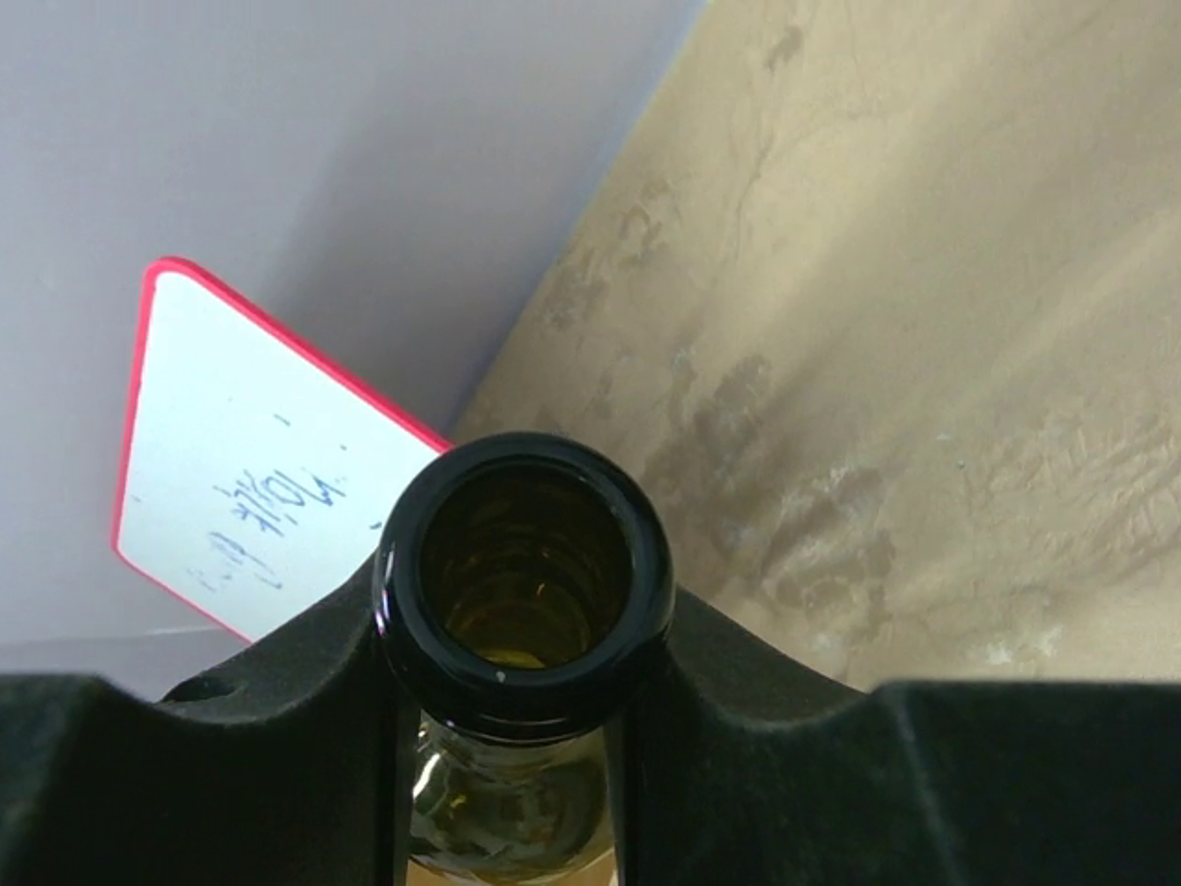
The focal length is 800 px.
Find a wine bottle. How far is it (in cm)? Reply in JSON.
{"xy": [526, 586], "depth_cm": 13.0}
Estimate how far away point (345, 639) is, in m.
0.09
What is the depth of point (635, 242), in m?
0.48
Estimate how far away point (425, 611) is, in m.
0.10
